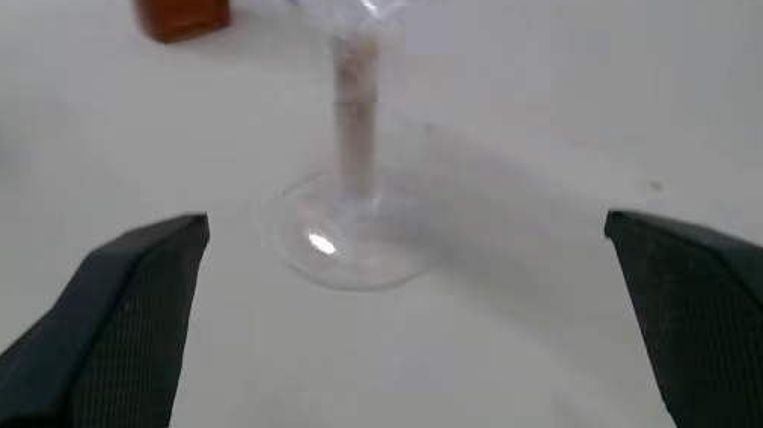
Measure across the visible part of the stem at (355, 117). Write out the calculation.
Physical span ≈ 1.3 cm
Edge pixels: (337, 117), (374, 117)
Apparent span = 374 − 337 = 37 px
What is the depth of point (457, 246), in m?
0.221
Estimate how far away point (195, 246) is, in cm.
9.6
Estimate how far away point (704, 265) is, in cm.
7.6
